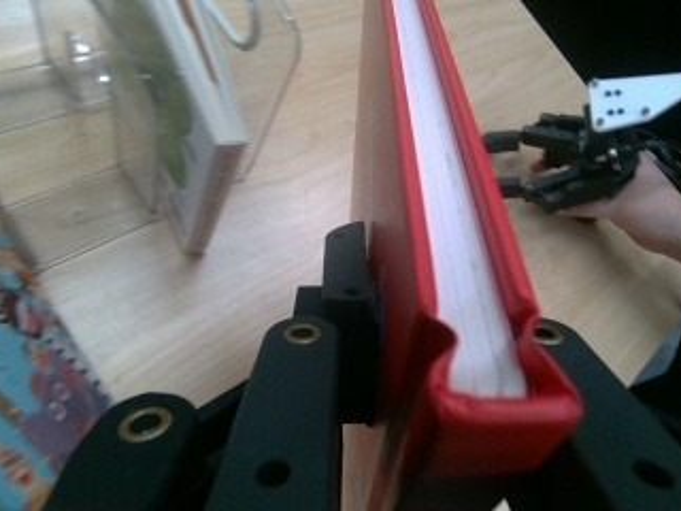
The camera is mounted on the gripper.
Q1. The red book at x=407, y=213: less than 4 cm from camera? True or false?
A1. False

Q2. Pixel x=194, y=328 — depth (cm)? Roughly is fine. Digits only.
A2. 31

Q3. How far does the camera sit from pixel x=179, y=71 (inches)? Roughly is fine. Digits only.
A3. 9

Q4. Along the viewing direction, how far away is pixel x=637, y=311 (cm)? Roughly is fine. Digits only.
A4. 48

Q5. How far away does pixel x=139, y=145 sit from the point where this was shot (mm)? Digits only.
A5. 289

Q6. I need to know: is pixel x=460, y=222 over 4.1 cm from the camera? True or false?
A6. True

